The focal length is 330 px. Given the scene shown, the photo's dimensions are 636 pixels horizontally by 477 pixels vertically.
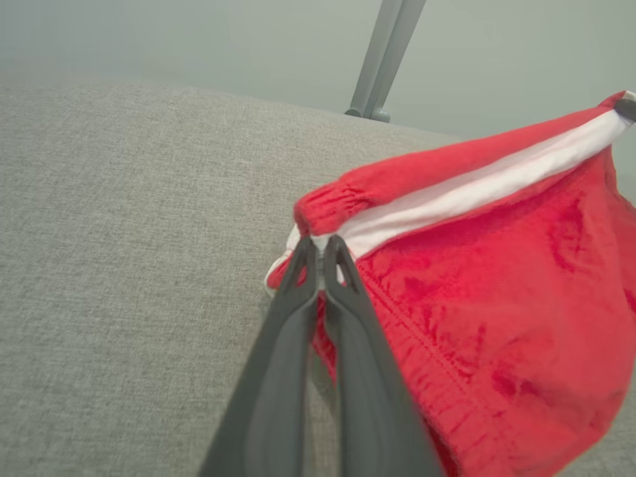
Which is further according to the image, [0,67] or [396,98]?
[396,98]

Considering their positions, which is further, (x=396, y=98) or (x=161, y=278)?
(x=396, y=98)

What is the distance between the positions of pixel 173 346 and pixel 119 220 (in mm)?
77

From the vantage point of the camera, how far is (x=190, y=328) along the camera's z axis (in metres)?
0.14

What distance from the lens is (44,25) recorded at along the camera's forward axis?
465 millimetres

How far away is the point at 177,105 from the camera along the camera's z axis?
252mm

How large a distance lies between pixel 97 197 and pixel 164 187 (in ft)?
0.11

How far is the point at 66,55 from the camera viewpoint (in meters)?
0.50

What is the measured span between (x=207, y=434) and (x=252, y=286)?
0.209 feet

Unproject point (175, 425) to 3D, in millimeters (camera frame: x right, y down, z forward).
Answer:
(-51, 68, 116)

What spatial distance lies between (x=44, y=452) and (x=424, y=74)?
0.67 metres

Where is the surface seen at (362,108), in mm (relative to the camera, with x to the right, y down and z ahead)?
(88, -254, 618)

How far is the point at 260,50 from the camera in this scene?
0.52 meters

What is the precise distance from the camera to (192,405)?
121mm

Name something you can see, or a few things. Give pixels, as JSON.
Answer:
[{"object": "elastic waistband", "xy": [345, 199]}]

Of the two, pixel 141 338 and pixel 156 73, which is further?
pixel 156 73

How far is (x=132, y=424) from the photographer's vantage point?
11.3 cm

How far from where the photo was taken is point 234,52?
521mm
